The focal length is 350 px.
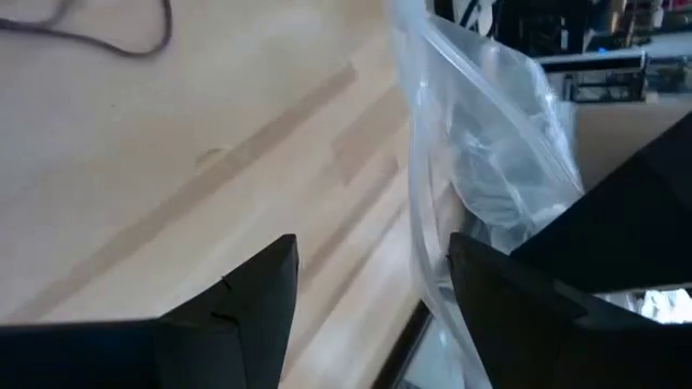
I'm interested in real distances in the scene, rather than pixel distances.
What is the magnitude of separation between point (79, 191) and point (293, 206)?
5.25 inches

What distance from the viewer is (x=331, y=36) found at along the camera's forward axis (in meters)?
0.268

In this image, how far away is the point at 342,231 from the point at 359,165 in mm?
61

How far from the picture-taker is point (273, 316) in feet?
0.250

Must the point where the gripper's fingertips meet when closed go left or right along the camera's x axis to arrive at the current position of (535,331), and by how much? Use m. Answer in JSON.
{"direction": "right", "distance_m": 0.025}

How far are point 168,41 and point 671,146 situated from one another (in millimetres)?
199

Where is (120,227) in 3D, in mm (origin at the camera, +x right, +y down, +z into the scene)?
(-109, 17, 170)

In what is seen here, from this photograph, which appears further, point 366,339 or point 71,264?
point 366,339

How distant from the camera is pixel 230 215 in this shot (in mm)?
218

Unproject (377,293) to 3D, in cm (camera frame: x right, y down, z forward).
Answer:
(3.5, 10.8, 37.6)

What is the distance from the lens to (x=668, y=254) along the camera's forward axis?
71 mm

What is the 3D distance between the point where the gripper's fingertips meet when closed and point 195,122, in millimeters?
137

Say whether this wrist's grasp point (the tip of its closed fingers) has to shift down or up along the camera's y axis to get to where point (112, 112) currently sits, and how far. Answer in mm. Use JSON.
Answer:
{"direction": "up", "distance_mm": 55}

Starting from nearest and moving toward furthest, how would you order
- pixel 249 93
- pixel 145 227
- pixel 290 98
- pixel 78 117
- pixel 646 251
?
pixel 646 251 → pixel 78 117 → pixel 145 227 → pixel 249 93 → pixel 290 98

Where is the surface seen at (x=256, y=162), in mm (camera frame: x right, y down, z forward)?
(-57, -19, 229)

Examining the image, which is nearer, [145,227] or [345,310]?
[145,227]

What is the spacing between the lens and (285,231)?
0.258 meters

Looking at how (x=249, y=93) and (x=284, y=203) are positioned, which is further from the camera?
(x=284, y=203)

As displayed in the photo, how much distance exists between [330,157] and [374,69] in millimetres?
96

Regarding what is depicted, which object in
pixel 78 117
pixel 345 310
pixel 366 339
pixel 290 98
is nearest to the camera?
pixel 78 117

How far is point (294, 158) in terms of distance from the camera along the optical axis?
0.835 ft

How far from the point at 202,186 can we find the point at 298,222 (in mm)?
85

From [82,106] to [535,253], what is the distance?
0.594ft

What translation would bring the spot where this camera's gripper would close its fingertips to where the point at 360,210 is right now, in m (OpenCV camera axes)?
(0.004, -0.002, 0.221)

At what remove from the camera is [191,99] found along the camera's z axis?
18.9 cm

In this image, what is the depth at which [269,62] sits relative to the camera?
22.6 centimetres

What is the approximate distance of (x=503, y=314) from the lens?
0.248 feet
